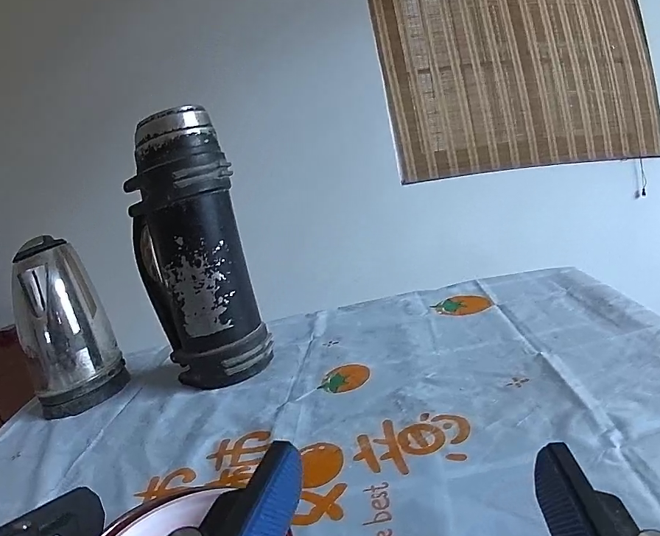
Prompt: Tell me the distance from the viewpoint to the spot at pixel (395, 522).
Response: 0.25 meters

Prompt: Need to know the nearer one: the spot at pixel (323, 182) or the spot at pixel (513, 503).
Response: The spot at pixel (513, 503)

Prompt: how far away is the spot at pixel (591, 32) from the camera in this shot
Response: 1.52 meters

Prompt: Checking: how far is the spot at pixel (461, 231) from my camera right now?
Response: 1.77 meters

Prompt: From this vantage point, how far off is the spot at pixel (356, 239)?
Response: 1.82 meters

